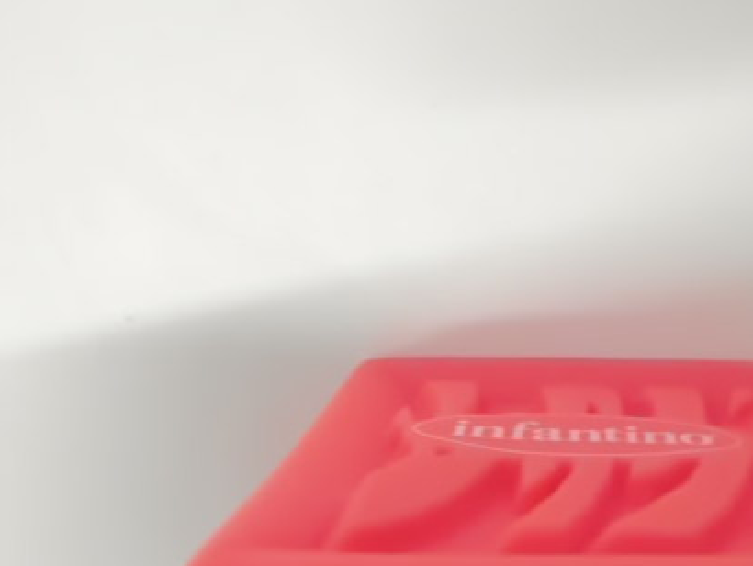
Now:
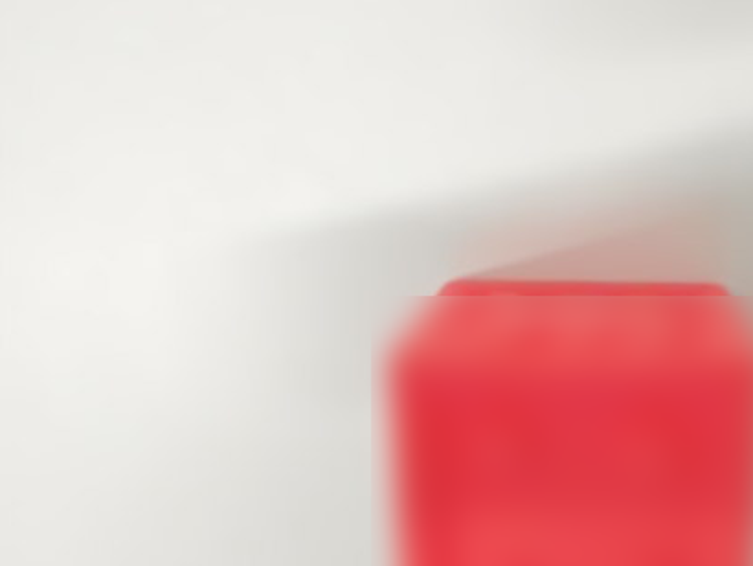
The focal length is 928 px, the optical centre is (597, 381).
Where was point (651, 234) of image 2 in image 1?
[684, 290]
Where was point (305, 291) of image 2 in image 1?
[137, 379]
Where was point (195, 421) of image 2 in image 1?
out of view
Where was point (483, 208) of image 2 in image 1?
[417, 250]
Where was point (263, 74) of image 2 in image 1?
[49, 34]
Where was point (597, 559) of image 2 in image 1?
out of view
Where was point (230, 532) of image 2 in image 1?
out of view
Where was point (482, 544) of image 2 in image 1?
out of view
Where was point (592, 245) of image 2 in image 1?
[591, 307]
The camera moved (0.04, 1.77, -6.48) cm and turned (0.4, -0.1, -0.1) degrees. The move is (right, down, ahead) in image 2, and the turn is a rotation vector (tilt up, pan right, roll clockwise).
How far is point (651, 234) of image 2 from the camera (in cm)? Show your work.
Same point in image 1: (684, 290)
Lens distortion: small
With the camera's turn undone = (684, 290) rotated by (-0.4, 0.1, 0.1) degrees = (686, 297)
Disparity in y = 297 - 234 = 63 px
Pixels from centre = 297 - 381 = -84 px
Depth = (focal length * move down - pixels from centre * move ahead) / disparity = (928 * 1.77 - (-84) * (-6.48)) / 63 = (1642.56 - 544.32) / 63 = 1098.24 / 63 = 17.4 cm
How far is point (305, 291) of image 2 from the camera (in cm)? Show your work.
Same point in image 1: (137, 379)
Lens distortion: small
With the camera's turn undone = (137, 379) rotated by (-0.4, 0.1, 0.1) degrees = (139, 385)
Disparity in x = 139 - 305 = -166 px
Pixels from centre = 139 - 597 = -458 px
Depth = (focal length * move right - pixels from centre * move ahead) / disparity = (928 * 0.04 - (-458) * (-6.48)) / (-166) = (37.12 - 2967.84) / (-166) = -2930.72 / (-166) = 17.7 cm
